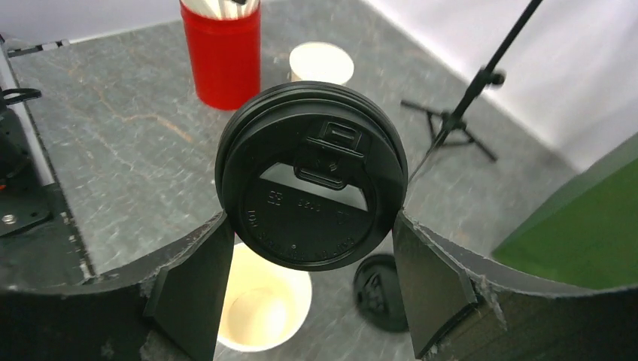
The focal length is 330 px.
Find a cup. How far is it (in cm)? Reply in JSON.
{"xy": [322, 63], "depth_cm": 44.4}
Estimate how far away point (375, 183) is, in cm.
13.4
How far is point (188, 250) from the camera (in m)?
0.097
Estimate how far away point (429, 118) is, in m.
0.539
